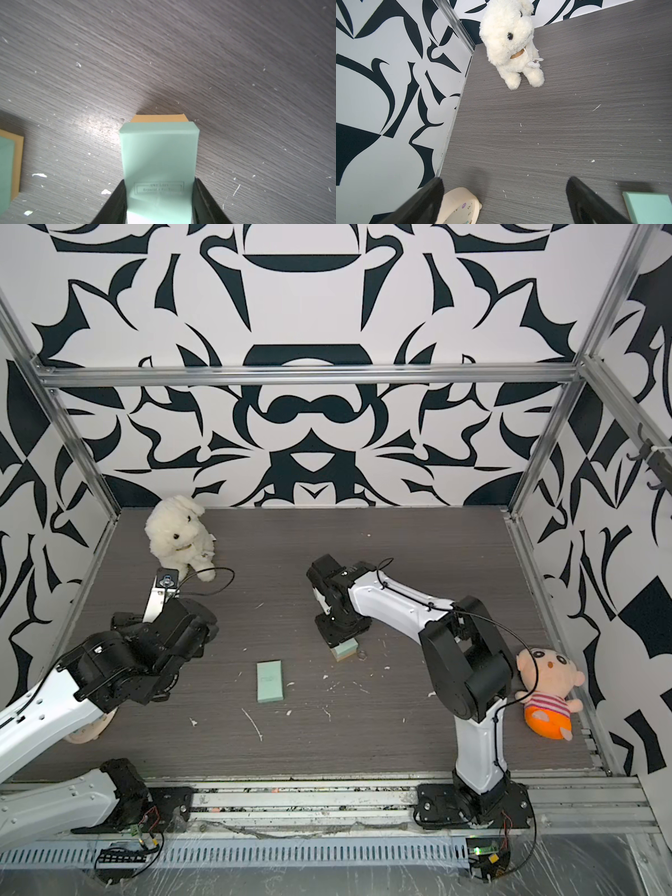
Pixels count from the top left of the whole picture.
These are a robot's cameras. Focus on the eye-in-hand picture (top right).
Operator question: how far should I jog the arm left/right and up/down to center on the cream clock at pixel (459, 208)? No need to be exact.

Left 83 millimeters, then down 187 millimeters

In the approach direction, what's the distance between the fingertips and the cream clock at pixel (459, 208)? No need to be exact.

84 millimeters

